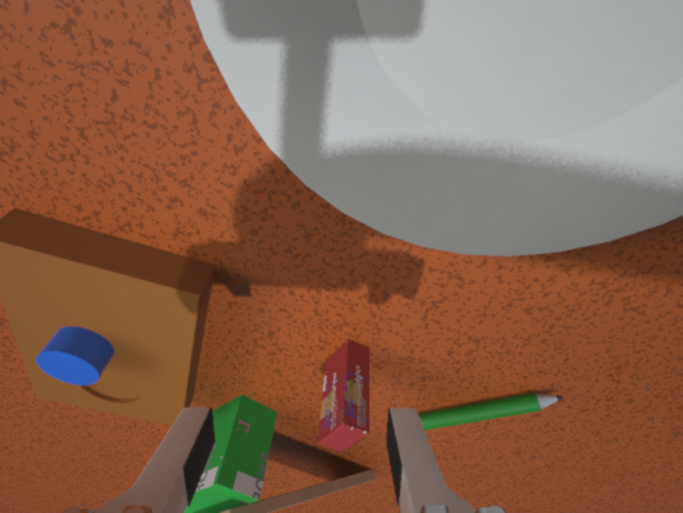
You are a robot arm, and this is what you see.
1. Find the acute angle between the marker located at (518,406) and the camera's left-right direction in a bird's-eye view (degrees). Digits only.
27
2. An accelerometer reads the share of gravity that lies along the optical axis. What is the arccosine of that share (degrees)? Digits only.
40
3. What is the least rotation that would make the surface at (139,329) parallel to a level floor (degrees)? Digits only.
0
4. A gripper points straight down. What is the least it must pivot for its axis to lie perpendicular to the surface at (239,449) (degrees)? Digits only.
90
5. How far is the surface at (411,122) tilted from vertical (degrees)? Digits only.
70
